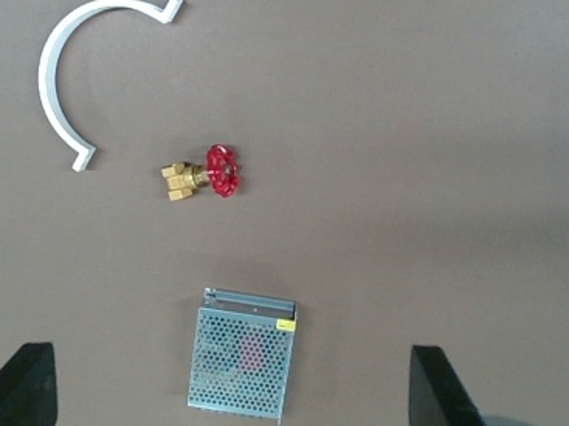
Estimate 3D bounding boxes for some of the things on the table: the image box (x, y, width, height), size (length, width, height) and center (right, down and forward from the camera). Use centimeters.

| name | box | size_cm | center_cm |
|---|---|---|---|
| brass valve | [161, 144, 79, 57] | [7.3, 4.7, 4.5] | [-8.3, -3.8, 59.5] |
| metal power supply | [188, 288, 110, 133] | [11.9, 9.9, 3.7] | [-4.4, 14.4, 64.3] |

